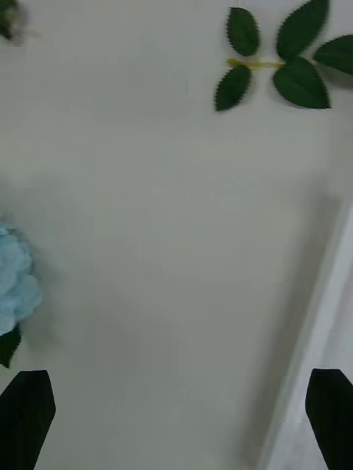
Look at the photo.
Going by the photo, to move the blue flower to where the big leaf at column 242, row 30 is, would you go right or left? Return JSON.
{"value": "right"}
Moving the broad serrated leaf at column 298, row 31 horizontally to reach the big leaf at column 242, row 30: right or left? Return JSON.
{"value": "left"}
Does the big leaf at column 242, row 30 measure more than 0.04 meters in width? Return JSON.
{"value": false}
